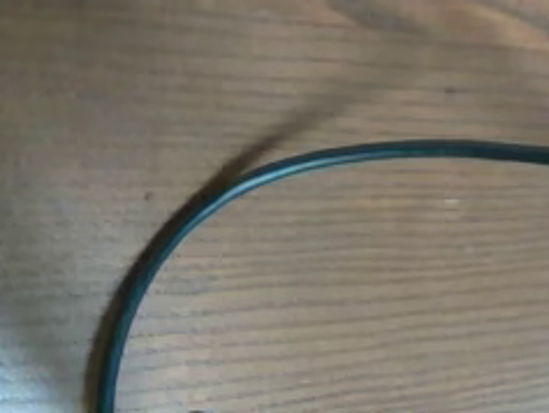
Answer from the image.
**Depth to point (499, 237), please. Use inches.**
10.0 in

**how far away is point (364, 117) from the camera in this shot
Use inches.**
8.9 in

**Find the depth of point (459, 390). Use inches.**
9.8 in

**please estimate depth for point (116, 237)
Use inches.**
7.6 in

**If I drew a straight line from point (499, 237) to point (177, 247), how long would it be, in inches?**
4.6 in

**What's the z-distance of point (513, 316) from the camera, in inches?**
10.2 in

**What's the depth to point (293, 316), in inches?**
8.6 in

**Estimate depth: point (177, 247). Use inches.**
7.9 in

